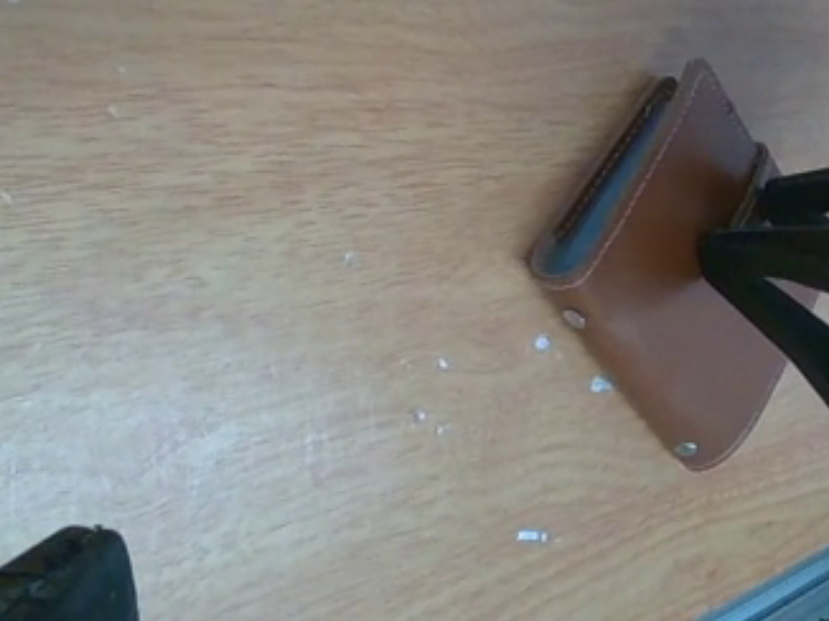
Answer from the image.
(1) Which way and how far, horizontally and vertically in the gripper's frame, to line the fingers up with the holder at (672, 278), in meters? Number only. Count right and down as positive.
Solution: (0.051, 0.056)
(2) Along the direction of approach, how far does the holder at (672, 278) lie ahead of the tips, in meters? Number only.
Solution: 0.165
